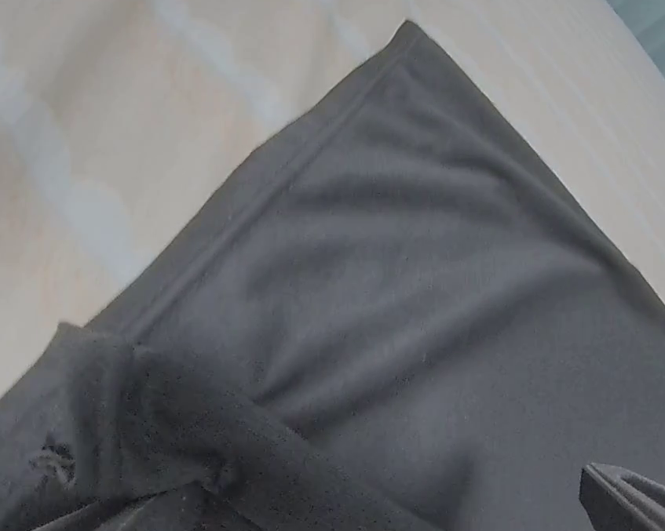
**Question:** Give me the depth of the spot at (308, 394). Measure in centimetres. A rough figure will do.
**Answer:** approximately 11cm

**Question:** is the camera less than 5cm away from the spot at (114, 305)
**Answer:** no

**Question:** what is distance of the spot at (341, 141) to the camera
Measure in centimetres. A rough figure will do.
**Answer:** approximately 16cm

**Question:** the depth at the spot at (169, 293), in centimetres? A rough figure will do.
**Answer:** approximately 11cm

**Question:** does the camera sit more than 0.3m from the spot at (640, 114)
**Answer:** yes

